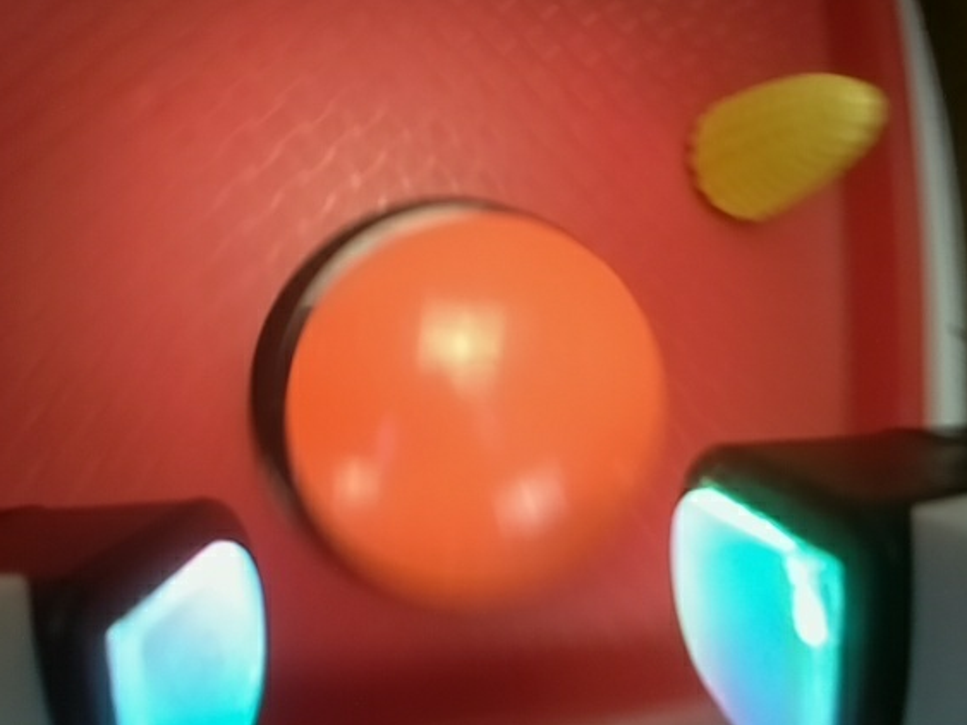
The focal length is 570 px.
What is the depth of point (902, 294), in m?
0.15
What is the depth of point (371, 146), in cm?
12.8
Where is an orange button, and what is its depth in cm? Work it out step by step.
Position in the image: (476, 401)
Opposite edges: (399, 592), (546, 225)
Size in the image = sqrt((546 - 399)**2 + (592 - 225)**2) = 395 px
Actual size ~ 7.1 cm
Distance from the camera = focal length * actual size / size in the image = 570 * 7.1 / 395 = 10.2 cm
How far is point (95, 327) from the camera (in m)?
0.11
